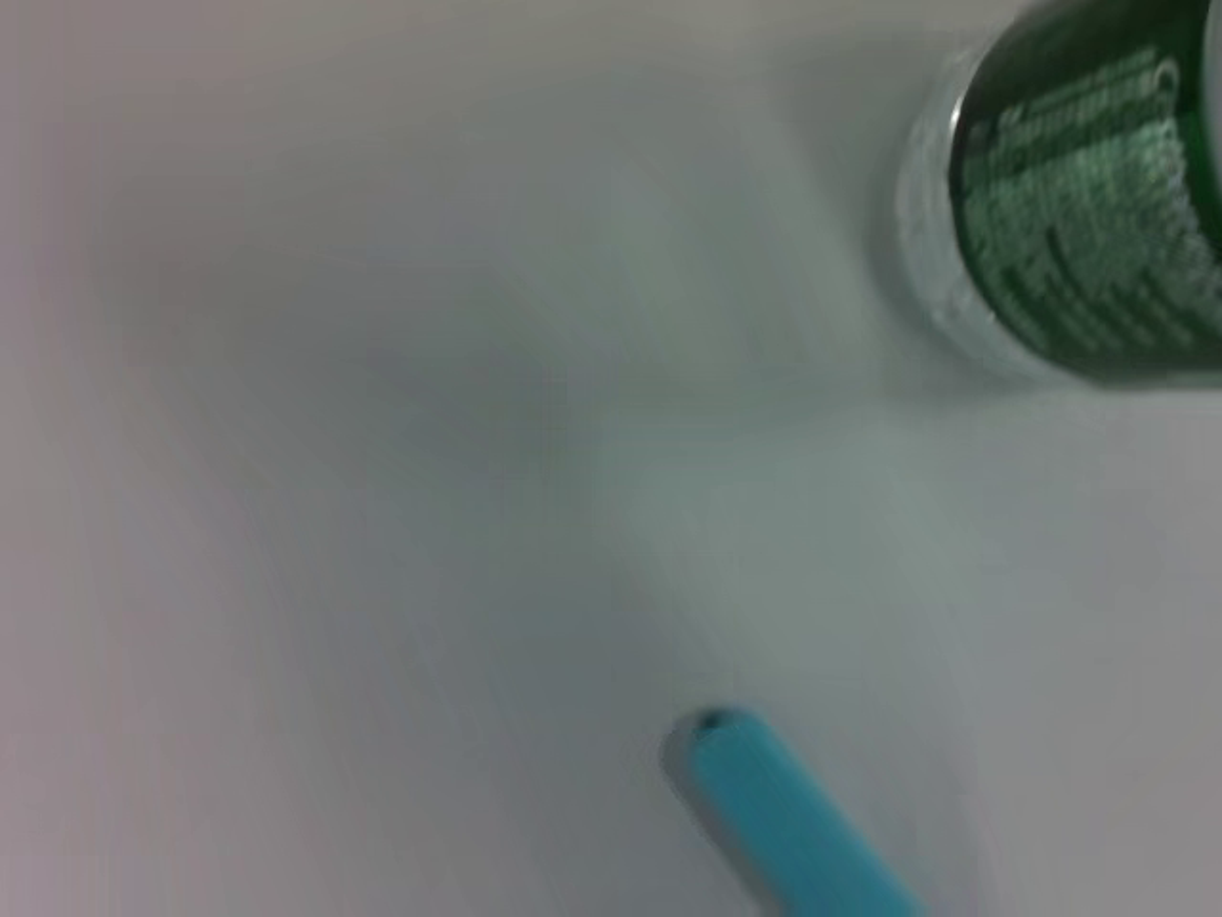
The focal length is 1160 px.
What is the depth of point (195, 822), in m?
0.181
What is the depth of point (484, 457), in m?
0.184
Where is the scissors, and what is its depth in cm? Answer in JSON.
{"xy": [793, 831], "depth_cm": 18.3}
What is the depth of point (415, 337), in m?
0.181
